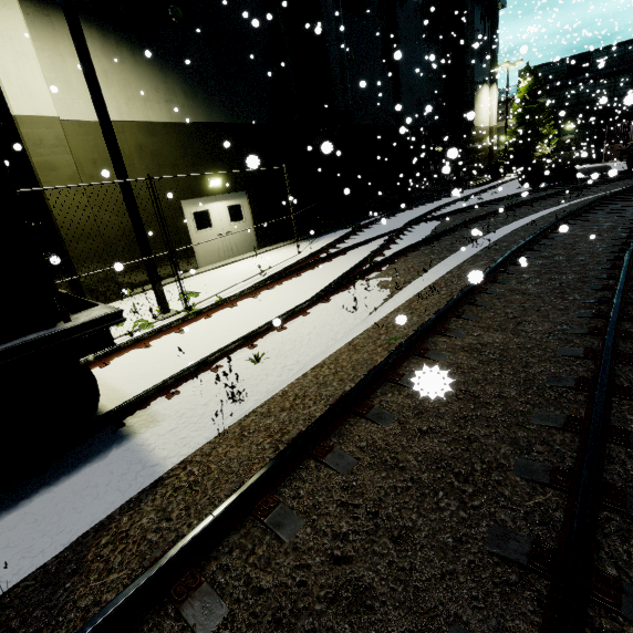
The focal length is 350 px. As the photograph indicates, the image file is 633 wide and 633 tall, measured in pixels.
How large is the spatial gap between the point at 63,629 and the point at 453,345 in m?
4.64

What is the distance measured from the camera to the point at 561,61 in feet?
116

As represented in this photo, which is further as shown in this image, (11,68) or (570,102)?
(570,102)

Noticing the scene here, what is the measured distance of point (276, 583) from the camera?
7.78 ft

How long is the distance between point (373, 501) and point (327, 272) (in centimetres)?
724

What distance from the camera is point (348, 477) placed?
3.08 m

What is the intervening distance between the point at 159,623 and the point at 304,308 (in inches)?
204

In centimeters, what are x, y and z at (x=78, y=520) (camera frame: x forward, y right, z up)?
(315, -207, -178)

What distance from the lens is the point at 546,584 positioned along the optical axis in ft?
6.92

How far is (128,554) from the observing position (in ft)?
8.98

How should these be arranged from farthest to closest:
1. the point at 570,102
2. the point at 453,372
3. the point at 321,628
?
the point at 570,102 → the point at 453,372 → the point at 321,628

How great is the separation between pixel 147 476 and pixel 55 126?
1000 centimetres

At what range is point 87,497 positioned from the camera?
337 cm

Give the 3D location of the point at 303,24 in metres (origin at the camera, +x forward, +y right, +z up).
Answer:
(15.61, -0.57, 13.09)

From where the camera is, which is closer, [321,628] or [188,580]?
[321,628]

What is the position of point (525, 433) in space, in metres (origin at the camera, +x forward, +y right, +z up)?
(3.23, 1.91, -1.06)

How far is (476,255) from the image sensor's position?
950cm

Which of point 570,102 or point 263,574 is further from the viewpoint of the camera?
point 570,102

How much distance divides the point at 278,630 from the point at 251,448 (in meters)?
1.64

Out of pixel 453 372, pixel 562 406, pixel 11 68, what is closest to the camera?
pixel 562 406

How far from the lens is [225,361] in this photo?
536 centimetres

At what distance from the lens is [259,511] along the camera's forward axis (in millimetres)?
2812

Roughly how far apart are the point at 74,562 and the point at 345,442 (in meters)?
2.36
